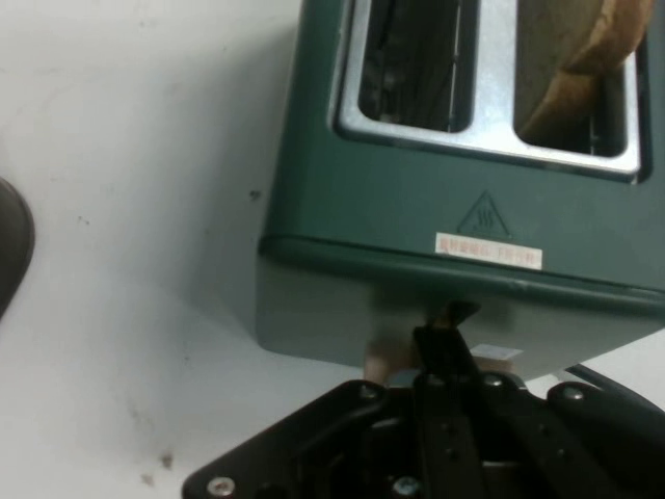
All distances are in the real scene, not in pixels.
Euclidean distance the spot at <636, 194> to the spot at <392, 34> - 164 mm
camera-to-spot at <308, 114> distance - 188 mm
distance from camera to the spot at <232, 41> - 387 mm
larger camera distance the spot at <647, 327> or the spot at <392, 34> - the spot at <392, 34>
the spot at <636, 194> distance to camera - 188 mm
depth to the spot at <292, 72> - 201 mm
